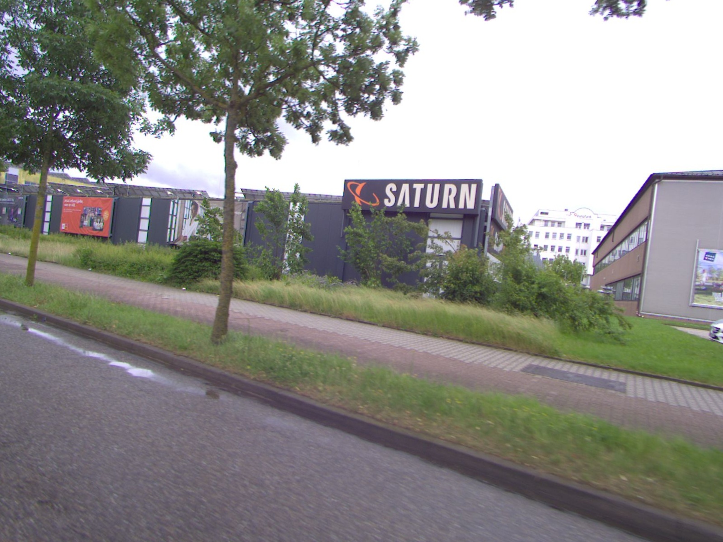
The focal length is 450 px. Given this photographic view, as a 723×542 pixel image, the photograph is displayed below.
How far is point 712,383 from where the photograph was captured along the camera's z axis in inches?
336

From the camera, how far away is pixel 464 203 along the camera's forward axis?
22121mm

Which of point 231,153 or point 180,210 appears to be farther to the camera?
point 180,210

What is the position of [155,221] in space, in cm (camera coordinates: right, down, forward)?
(-1630, -373, 3552)

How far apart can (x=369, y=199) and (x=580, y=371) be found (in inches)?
689

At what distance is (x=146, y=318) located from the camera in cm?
837

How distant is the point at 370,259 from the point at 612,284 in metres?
44.8

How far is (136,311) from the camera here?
9.14 m

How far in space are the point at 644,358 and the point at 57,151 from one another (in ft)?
51.3

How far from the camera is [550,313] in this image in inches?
572

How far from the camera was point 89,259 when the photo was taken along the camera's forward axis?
20.4 m

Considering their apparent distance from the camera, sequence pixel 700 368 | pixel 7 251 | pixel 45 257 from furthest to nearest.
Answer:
pixel 7 251 > pixel 45 257 > pixel 700 368

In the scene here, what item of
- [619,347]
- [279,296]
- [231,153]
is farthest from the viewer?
[279,296]

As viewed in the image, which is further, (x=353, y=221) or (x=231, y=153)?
(x=353, y=221)

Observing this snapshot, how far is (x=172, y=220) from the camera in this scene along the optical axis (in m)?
33.8

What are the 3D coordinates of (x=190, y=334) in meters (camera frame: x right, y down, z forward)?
(-2.79, 1.01, 7.25)

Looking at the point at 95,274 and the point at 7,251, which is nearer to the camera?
the point at 95,274

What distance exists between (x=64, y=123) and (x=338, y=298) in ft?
27.8

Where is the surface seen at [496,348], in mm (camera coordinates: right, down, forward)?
(3202, 1770, 10520)

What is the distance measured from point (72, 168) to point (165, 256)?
964cm

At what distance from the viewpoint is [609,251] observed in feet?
199

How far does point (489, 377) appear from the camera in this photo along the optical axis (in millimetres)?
7383

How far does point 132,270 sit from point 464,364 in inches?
613
